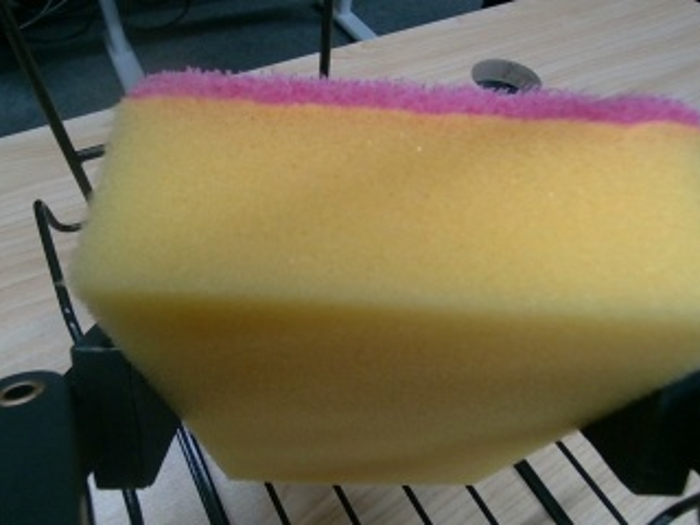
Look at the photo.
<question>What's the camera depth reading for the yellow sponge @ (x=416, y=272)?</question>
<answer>approximately 0.040 meters</answer>
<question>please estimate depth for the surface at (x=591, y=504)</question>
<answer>approximately 0.179 meters</answer>
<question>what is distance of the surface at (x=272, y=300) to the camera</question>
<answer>approximately 0.039 meters</answer>
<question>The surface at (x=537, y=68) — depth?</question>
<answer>approximately 0.355 meters</answer>
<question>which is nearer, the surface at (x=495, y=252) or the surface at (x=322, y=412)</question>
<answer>the surface at (x=495, y=252)</answer>
